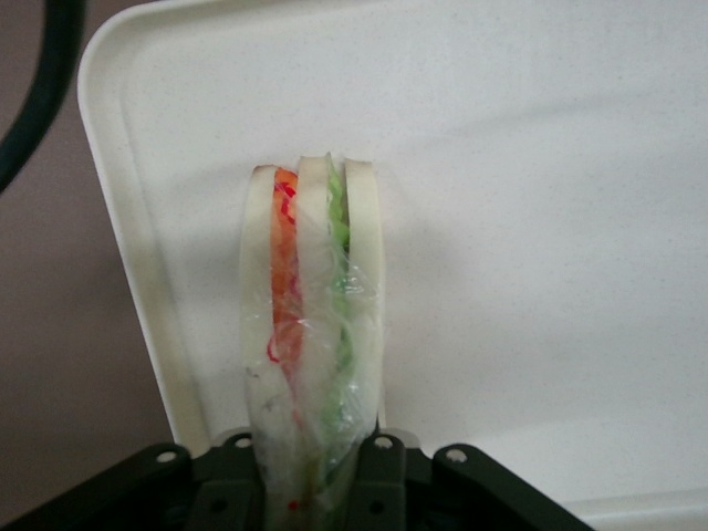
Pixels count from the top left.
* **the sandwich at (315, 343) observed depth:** 0.114 m
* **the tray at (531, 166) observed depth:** 0.178 m
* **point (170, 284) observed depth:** 0.191 m
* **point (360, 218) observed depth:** 0.147 m
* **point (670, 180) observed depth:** 0.178 m
